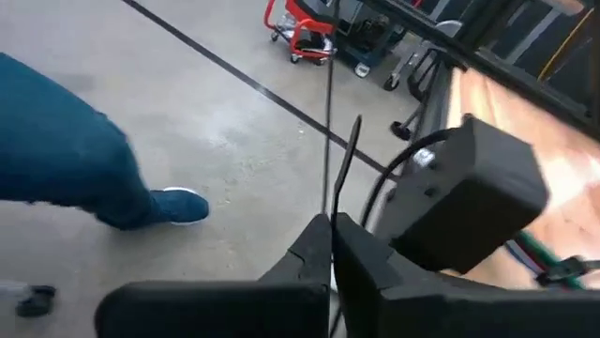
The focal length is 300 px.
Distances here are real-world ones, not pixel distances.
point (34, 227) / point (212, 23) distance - 61.9 in
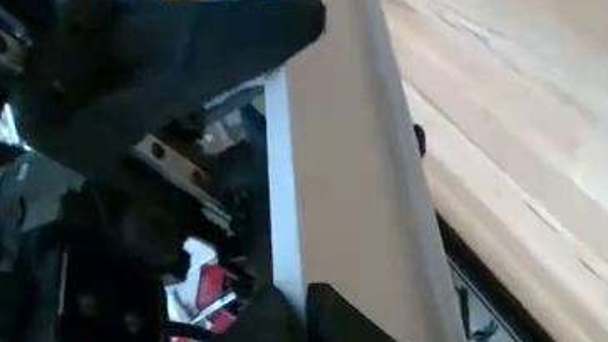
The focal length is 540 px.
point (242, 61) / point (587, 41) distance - 7.3 in
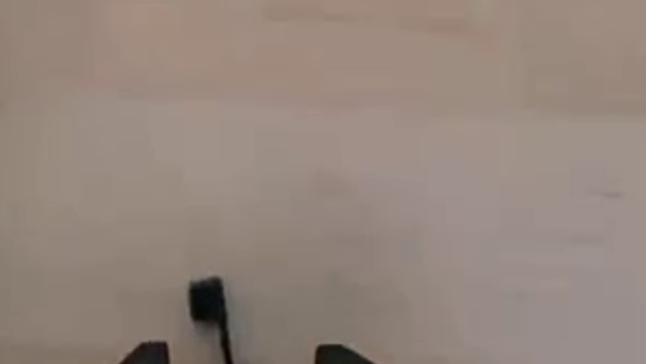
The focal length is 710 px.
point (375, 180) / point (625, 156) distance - 1.6 in
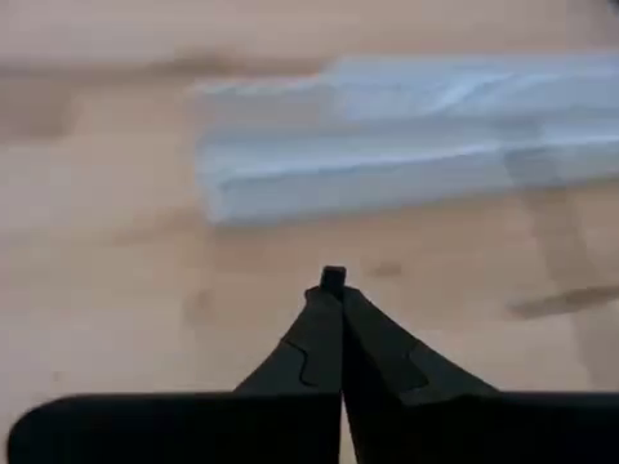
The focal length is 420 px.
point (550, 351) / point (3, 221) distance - 11.0 in
